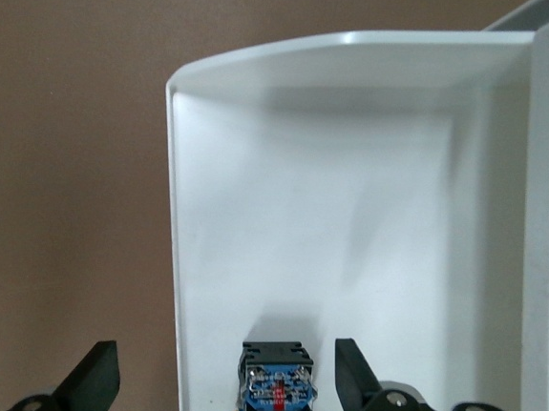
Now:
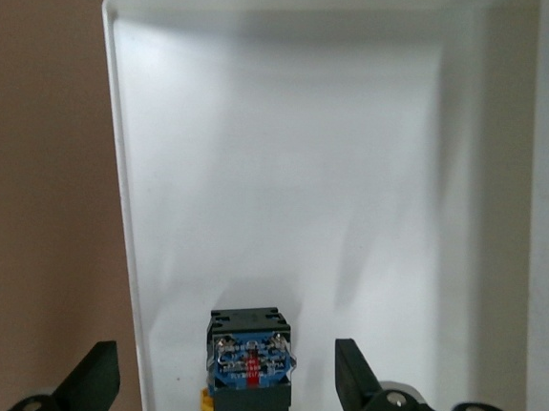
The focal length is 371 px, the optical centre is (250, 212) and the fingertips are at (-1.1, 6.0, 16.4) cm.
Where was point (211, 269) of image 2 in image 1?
[244, 305]
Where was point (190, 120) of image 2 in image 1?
[232, 178]
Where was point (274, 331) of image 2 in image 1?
[299, 364]
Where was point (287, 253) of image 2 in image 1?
[311, 293]
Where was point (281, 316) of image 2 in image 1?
[304, 350]
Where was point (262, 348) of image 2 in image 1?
[288, 379]
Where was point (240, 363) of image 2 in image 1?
[269, 391]
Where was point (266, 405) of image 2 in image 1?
out of view
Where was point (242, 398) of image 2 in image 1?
out of view
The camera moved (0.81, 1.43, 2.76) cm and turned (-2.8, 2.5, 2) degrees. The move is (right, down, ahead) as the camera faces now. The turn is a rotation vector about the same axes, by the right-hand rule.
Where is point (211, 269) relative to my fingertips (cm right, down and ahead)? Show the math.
Match in image 1: (244, 305)
Lens distortion: small
Without the rotation = (244, 305) rotated by (2.8, -2.5, -2) degrees = (231, 287)
Shift in x = 231 - 211 = 20 px
Pixels from centre = 231 - 250 = -19 px
Depth = (focal length * move right - pixels from centre * move ahead) / shift = (371 * 0.81 - (-19) * 2.76) / 20 = (300.51 - (-52.44)) / 20 = 352.95 / 20 = 17.6 cm
Right of the camera = (x - centre x) * depth / focal length = (211 - 250) * 17.6 / 371 = -1.9 cm
Down from the camera = (y - centre y) * depth / focal length = (269 - 212) * 17.6 / 371 = 2.7 cm
Offset = (right, down, depth) - fingertips = (-1.9, 2.7, 17.6) - (-1.1, 6.0, 16.4) = (-0.8, -3.3, 1.2) cm
Would the fingertips close on that exact spot? no
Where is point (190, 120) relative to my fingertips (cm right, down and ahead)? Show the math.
Match in image 1: (232, 178)
Lens distortion: small
Without the rotation = (232, 178) rotated by (2.8, -2.5, -2) degrees = (214, 160)
Shift in y = 160 - 120 = 40 px
Pixels from centre = 160 - 212 = -52 px
Depth = (focal length * move down - pixels from centre * move ahead) / shift = (371 * 1.43 - (-52) * 2.76) / 40 = (530.53 - (-143.52)) / 40 = 674.05 / 40 = 16.9 cm
Right of the camera = (x - centre x) * depth / focal length = (190 - 250) * 16.9 / 371 = -2.7 cm
Down from the camera = (y - centre y) * depth / focal length = (120 - 212) * 16.9 / 371 = -4.2 cm
Offset = (right, down, depth) - fingertips = (-2.7, -4.2, 16.9) - (-1.1, 6.0, 16.4) = (-1.6, -10.2, 0.5) cm
Would the fingertips close on that exact spot? no
